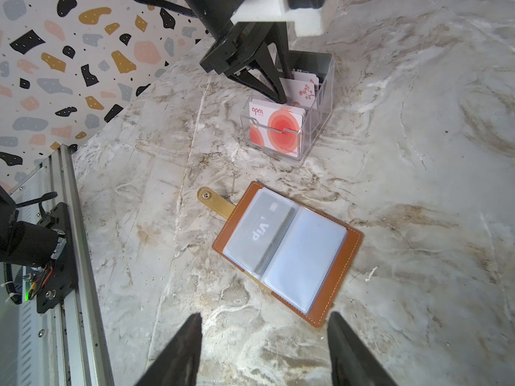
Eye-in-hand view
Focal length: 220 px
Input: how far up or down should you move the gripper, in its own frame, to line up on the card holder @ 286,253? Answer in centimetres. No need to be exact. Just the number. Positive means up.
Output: -8
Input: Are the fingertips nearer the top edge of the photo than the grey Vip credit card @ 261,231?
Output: No.
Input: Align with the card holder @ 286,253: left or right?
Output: right
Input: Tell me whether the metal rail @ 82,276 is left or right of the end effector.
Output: left
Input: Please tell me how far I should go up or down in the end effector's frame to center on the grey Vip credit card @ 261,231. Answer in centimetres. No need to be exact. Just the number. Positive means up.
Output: -7
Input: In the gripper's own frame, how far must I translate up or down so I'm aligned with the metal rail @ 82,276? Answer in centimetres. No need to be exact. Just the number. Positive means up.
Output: -18
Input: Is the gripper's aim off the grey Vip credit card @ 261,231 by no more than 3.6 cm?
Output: No.
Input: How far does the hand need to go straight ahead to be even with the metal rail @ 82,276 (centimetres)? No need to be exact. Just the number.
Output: 21
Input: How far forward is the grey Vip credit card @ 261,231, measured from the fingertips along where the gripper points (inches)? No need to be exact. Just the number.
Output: 7
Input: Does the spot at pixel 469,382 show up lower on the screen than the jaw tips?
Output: Yes.
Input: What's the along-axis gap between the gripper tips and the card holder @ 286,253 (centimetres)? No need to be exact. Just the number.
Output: 14
